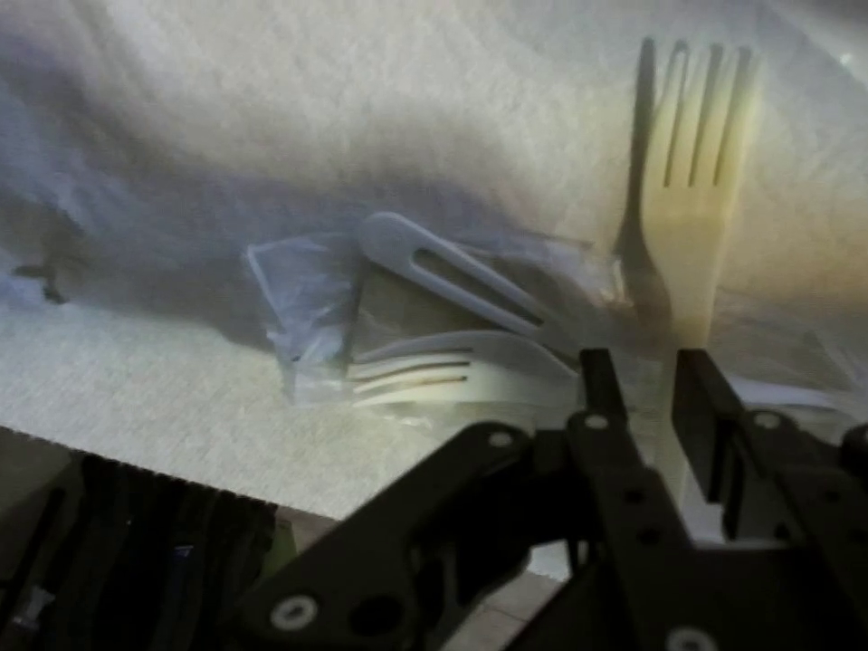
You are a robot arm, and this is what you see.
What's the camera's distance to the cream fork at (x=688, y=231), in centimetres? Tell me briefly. From the lens, the cream fork at (x=688, y=231) is about 14.4 centimetres away.
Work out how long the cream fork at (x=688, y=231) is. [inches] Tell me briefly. At its longest, the cream fork at (x=688, y=231) measures roughly 2.0 inches.
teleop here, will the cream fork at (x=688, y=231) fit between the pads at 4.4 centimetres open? yes
